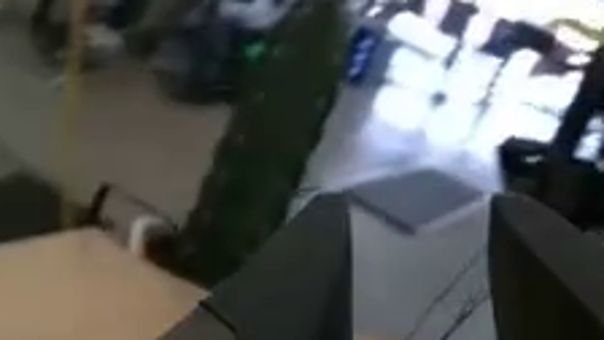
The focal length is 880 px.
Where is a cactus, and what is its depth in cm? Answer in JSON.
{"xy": [249, 192], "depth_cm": 62.0}
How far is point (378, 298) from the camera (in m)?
3.289
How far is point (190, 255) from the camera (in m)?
0.621
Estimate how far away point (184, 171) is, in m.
3.836
